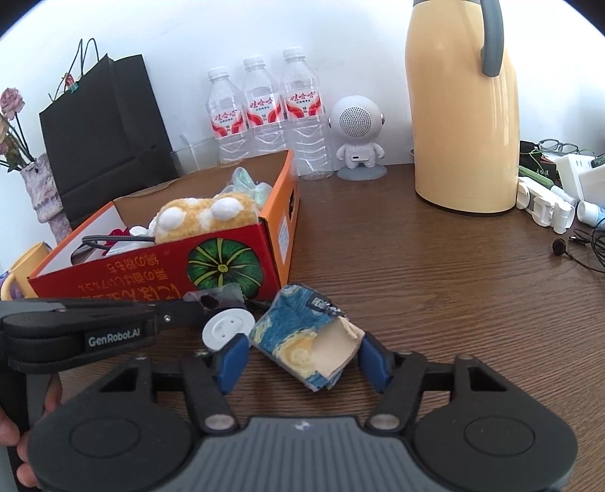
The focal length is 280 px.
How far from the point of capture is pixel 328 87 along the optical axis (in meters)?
0.392

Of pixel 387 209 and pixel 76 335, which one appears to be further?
pixel 387 209

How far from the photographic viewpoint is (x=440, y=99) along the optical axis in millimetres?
225

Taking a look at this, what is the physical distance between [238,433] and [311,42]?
50.3 centimetres

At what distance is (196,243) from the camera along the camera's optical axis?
0.591 feet

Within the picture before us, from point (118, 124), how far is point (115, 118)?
13mm

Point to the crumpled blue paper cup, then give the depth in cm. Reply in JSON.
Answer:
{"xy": [302, 337], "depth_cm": 14.0}

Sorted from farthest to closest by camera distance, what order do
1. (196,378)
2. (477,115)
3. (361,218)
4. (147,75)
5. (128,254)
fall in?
(147,75)
(361,218)
(477,115)
(128,254)
(196,378)

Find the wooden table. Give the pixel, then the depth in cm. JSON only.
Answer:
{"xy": [435, 265], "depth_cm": 21.6}

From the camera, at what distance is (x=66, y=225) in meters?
0.470

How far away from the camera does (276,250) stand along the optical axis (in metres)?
0.198

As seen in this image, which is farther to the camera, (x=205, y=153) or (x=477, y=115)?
(x=205, y=153)

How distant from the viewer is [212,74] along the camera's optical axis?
350mm

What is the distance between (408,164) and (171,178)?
429 mm

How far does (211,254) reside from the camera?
185 millimetres

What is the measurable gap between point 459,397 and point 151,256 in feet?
0.672

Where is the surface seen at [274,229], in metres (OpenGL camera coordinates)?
(-0.020, 0.030, -0.194)

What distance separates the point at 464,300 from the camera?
179mm

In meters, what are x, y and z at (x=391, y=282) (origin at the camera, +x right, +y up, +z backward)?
(0.068, -0.007, -0.211)
